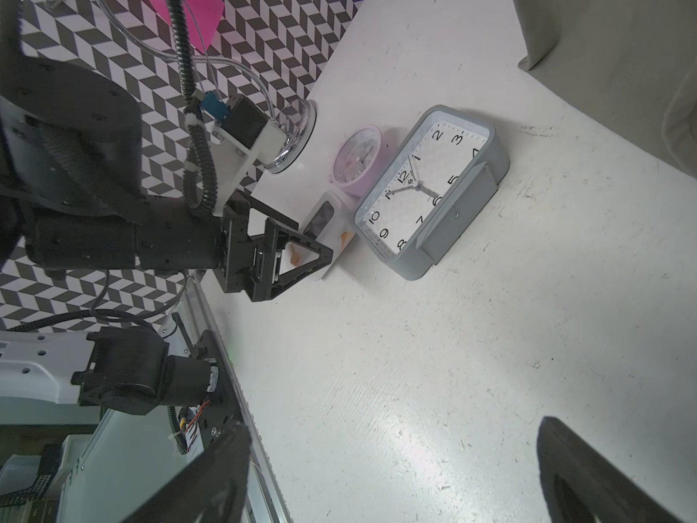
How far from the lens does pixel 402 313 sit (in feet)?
0.88

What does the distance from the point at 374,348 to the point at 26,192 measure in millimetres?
257

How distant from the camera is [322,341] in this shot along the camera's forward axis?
31.7 cm

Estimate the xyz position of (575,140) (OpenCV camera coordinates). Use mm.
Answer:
(182, -90, 228)

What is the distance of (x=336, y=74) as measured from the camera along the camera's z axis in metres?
0.55

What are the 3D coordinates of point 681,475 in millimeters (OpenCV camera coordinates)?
(164, 99, 135)

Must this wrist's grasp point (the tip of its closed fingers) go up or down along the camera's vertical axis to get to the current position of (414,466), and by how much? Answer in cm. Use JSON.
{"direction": "down", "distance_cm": 9.0}

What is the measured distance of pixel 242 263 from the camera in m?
0.26

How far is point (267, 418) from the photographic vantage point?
1.064 feet

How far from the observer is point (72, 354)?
0.31 m

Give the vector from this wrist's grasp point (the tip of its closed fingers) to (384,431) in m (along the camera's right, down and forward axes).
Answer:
(0.025, 0.079, 0.144)

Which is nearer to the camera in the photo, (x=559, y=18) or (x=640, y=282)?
(x=640, y=282)

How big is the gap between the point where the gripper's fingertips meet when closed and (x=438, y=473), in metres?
0.15

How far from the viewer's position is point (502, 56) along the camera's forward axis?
0.31 metres

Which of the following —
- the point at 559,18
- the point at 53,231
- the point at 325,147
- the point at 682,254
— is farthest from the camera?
the point at 325,147

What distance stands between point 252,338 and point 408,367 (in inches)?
9.13

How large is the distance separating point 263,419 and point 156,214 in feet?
0.74

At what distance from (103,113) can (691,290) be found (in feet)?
1.13

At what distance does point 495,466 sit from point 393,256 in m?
0.16

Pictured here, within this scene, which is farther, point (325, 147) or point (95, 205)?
point (325, 147)

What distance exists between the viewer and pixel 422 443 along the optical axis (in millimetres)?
216

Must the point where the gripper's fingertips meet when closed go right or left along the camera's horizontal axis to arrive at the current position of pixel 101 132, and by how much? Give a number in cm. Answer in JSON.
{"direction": "left", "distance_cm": 13.8}

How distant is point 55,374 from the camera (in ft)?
0.98

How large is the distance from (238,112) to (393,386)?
9.69 inches

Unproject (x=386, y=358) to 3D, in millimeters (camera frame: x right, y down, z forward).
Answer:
(35, 82, 261)

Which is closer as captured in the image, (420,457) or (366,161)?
(420,457)

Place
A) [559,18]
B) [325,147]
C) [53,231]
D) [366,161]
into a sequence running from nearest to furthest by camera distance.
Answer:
[53,231], [559,18], [366,161], [325,147]
